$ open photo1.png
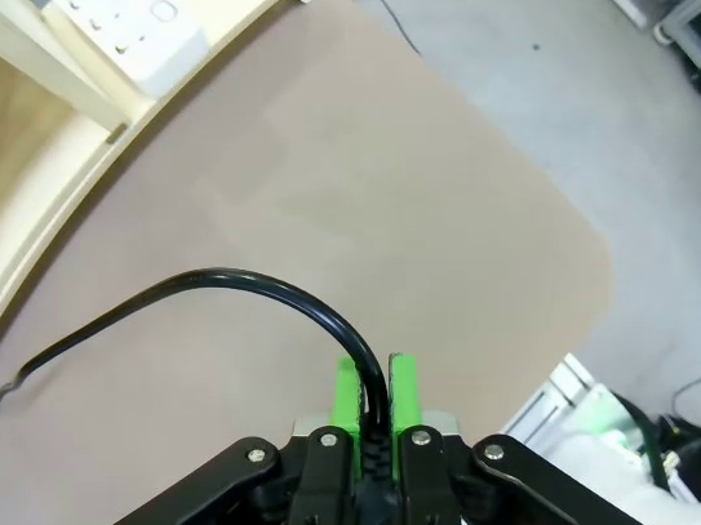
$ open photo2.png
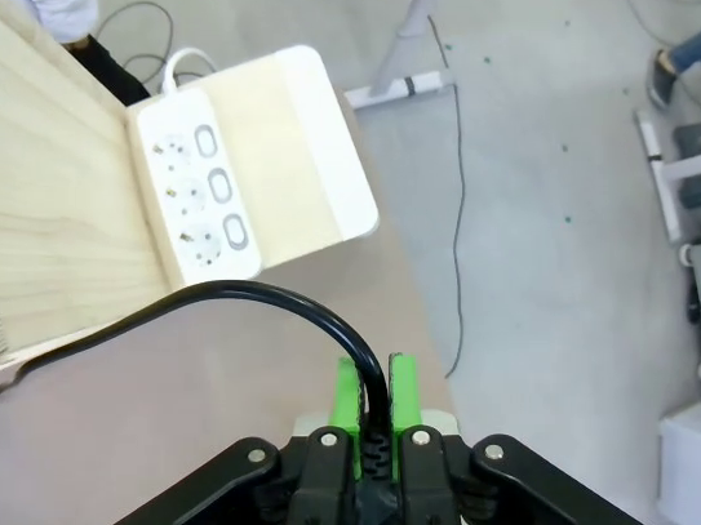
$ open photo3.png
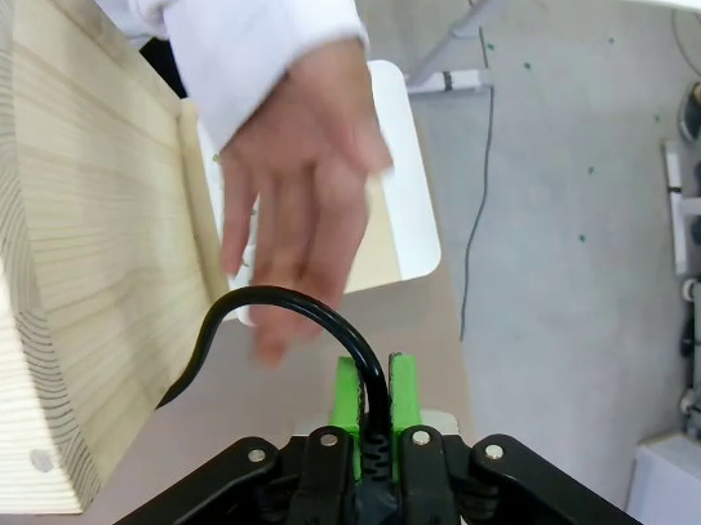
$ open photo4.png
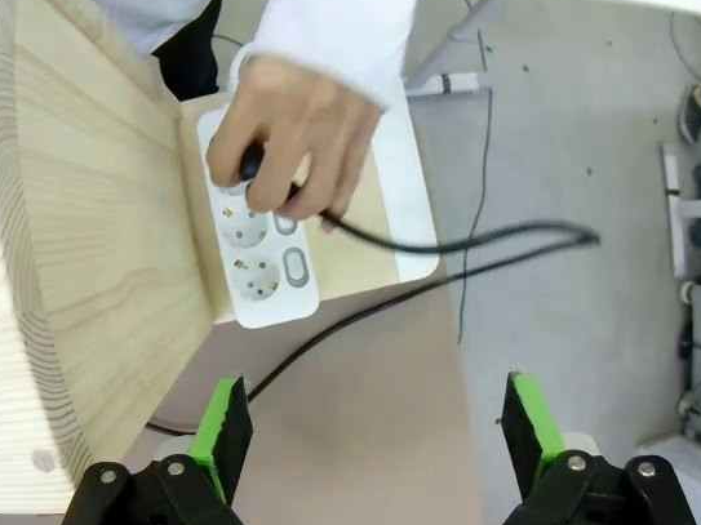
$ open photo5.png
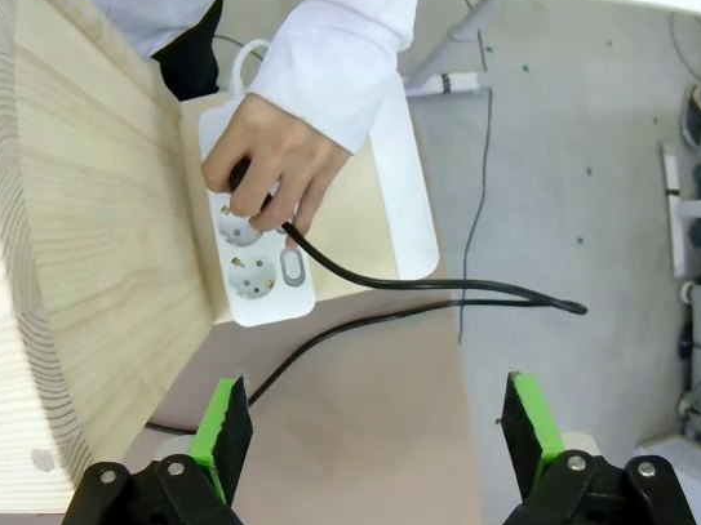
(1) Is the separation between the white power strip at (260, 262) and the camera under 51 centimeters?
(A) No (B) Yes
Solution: B
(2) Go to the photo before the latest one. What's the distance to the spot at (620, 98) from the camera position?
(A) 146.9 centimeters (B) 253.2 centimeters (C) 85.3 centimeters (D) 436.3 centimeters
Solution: A
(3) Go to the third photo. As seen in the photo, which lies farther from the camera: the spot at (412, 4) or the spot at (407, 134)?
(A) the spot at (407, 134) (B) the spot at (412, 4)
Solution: B
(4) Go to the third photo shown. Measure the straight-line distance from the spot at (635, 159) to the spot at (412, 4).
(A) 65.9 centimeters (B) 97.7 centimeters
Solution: B
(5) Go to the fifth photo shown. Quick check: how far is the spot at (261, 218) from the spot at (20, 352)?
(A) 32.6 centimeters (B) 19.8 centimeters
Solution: B
